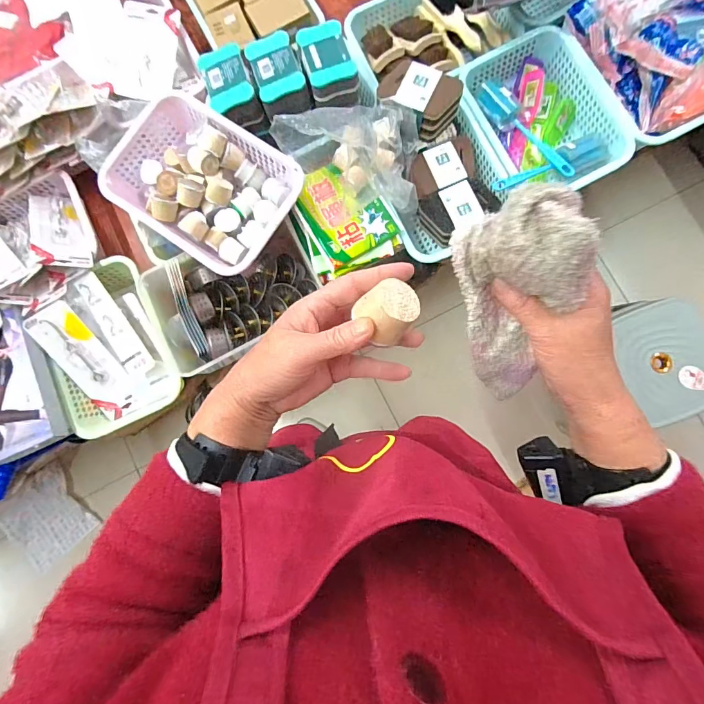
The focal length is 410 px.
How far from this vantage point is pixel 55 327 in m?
0.73

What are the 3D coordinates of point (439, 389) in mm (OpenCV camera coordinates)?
(277, 118, 1293)

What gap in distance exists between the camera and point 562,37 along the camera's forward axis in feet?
2.54

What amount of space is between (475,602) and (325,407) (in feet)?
3.67

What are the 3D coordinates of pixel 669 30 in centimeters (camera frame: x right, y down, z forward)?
(55.5, -56.2, 71.2)

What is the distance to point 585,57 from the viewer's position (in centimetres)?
77.5

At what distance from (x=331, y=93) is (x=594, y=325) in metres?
0.64

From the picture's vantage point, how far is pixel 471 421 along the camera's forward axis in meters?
1.27

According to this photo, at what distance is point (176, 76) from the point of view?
2.740ft

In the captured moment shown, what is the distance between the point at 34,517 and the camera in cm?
131.3

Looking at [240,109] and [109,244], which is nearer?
[240,109]

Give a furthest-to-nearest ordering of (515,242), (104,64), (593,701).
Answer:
(104,64) > (515,242) > (593,701)

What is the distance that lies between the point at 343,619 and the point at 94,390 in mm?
784

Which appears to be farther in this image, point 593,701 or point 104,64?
point 104,64

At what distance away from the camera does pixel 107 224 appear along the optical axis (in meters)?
0.87

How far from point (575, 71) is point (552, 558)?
93.0 centimetres

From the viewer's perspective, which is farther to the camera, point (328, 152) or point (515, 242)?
point (328, 152)

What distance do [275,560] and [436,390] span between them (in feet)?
3.71

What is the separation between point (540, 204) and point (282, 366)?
19.8cm

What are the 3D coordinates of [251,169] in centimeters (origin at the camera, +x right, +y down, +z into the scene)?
(-17.8, -32.3, 72.0)

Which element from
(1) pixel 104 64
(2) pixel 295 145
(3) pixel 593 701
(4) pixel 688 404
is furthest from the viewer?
(4) pixel 688 404

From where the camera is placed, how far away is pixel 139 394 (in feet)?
2.60

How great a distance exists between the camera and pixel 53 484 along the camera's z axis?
4.311 ft
